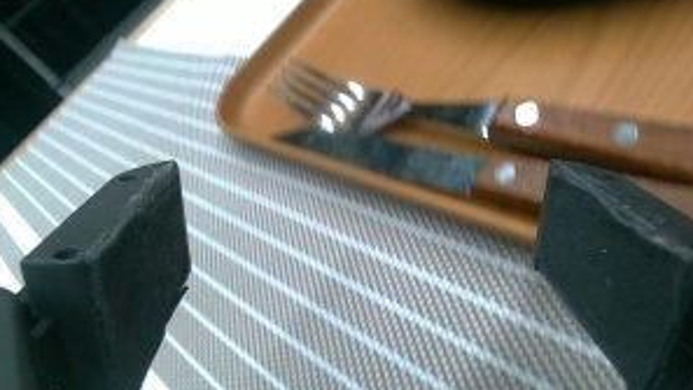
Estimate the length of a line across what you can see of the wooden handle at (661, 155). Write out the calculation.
True span ≈ 1.3 cm
Edges: (658, 176), (666, 125)
Span in the image = √((666 - 658)² + (176 - 125)²) = 52 px
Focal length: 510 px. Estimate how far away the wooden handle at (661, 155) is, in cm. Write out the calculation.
Depth = focal length × true span / span in the image = 510 × 1.3 / 52 = 12.8 cm
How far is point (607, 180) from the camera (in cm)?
9.6
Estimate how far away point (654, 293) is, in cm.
7.7
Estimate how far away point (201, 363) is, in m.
0.173
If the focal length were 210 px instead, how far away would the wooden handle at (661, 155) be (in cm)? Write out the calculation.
Depth = focal length × true span / span in the image = 210 × 1.3 / 52 = 5.2 cm
